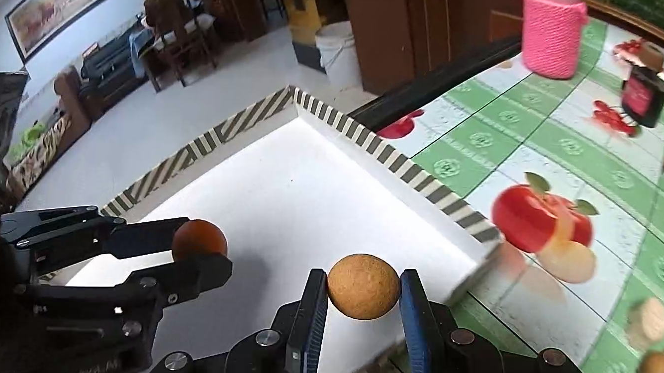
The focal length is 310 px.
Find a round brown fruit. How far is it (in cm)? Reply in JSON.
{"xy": [196, 237], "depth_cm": 13.9}
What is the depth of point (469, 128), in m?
0.26
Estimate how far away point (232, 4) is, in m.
2.69
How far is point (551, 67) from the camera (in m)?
0.29
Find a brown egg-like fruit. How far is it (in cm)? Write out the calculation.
Pixel: (361, 284)
Endpoints: (328, 287), (399, 287)
Size in the image = 399 - 328 = 71 px
Real size: about 2.6 cm
Distance = focal length * real size / size in the image = 310 * 2.6 / 71 = 11.4 cm
